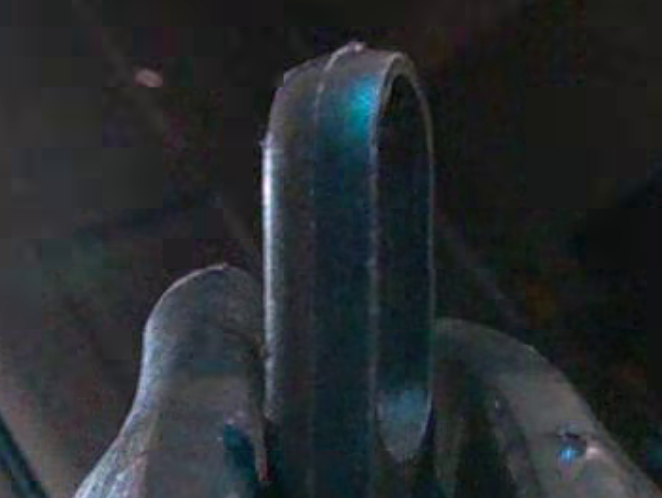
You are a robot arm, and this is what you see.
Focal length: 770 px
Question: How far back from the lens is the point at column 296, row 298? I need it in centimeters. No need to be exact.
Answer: I'd estimate 7 cm.

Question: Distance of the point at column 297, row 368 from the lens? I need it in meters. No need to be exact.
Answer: It's about 0.07 m away.

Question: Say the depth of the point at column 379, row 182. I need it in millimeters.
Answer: It's 72 mm away.

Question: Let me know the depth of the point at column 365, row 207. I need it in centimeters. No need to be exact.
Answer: Maybe 7 cm.

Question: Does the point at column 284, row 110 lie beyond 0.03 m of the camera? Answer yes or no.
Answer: Yes.

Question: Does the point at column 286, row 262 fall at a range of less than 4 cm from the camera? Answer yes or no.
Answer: No.

